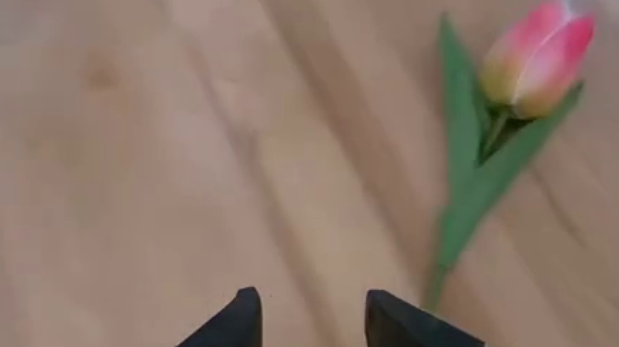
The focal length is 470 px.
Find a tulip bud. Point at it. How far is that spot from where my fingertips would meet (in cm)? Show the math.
Where the fingertips would meet: at (316, 320), depth ≈ 11.0 cm
Tulip bud: at (535, 56), depth ≈ 18.4 cm
Forward = object depth - fingertip depth = 18.4 - 11.0 = 7.4 cm
Right of the fingertips ≈ 9.5 cm
Down from the fingertips ≈ -9.3 cm
Total distance = sqrt(forward^2 + right^2 + down^2) = sqrt(7.4^2 + 9.5^2 + (-9.3)^2) = 15.2 cm
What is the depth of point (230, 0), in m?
0.26
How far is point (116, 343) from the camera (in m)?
0.23
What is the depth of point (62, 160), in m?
0.27
